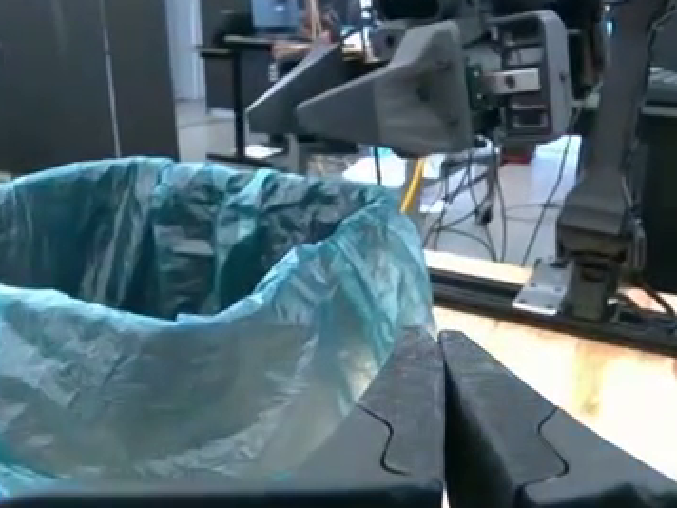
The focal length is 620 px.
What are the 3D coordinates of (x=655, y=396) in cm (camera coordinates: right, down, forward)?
(29.7, 13.4, 55.3)

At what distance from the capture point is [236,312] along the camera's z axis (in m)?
0.20

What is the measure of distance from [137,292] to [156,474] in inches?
8.29

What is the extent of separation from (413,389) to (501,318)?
65.3cm

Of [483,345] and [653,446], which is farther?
[483,345]

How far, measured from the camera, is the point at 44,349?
0.20m

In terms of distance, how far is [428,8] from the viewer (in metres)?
0.32

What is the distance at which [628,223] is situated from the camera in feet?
2.00

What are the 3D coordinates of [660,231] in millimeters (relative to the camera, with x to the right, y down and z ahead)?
(524, -37, 956)

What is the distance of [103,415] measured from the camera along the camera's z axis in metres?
0.19

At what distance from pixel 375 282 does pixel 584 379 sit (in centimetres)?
39.7

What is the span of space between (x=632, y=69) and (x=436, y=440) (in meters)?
0.60

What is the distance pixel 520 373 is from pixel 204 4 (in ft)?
11.64

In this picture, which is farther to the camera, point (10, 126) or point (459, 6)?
point (10, 126)

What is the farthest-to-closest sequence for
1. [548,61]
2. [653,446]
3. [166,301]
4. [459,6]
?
1. [653,446]
2. [166,301]
3. [459,6]
4. [548,61]

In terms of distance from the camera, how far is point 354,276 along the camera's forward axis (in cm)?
26.2

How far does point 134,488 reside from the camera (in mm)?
36

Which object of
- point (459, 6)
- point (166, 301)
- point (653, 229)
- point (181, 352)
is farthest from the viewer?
point (653, 229)

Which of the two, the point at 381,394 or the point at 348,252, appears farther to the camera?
the point at 348,252

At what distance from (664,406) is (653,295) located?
19.6 centimetres

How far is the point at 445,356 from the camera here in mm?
90

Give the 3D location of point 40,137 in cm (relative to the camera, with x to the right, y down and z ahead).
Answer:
(-154.1, -60.5, 333.1)

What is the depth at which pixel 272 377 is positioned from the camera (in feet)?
0.68
